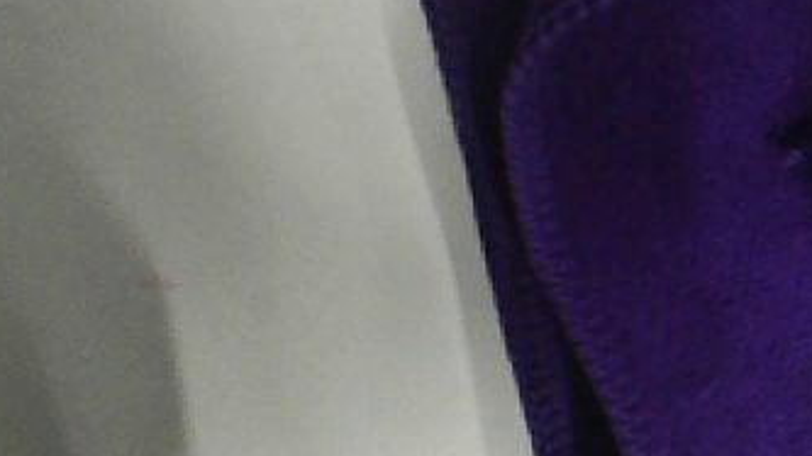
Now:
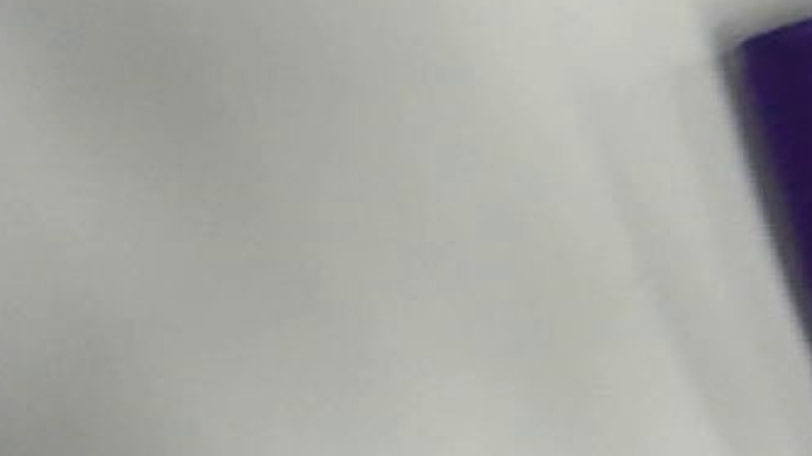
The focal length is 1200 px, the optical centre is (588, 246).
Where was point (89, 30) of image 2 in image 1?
out of view
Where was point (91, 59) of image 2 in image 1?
out of view
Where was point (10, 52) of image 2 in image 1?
out of view
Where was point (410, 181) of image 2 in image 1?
out of view
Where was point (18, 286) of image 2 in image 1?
out of view
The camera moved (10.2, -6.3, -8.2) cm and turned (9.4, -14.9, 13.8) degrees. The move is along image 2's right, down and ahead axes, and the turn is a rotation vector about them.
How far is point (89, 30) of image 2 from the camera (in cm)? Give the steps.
Same point in image 1: out of view, so can't triangulate
Estimated depth ≈ 24.1 cm
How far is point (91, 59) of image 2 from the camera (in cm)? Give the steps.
Same point in image 1: out of view, so can't triangulate
Estimated depth ≈ 24.1 cm
